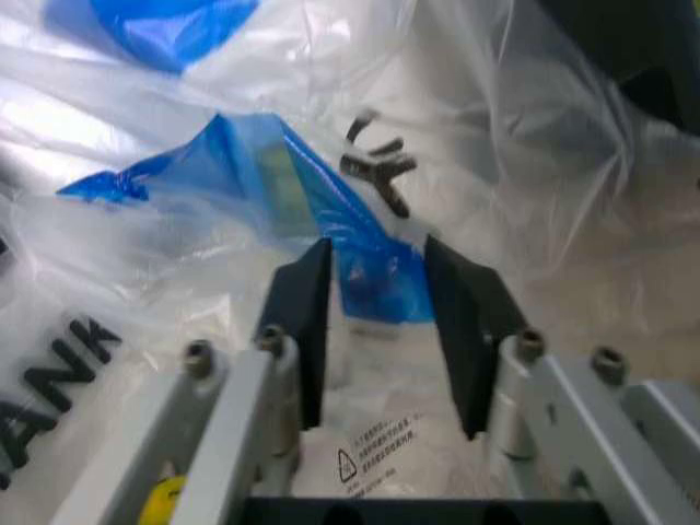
How far is the spot at pixel (46, 120) to the spot at pixel (108, 197) (millimeters)? Digits only. Answer: 44
What's the distance to the spot at pixel (651, 88) from the camera position (millimeters)? Digits only. Answer: 519
How far into the scene is the spot at pixel (95, 324), counting from the camera (millimeters)? Digits only. Answer: 228
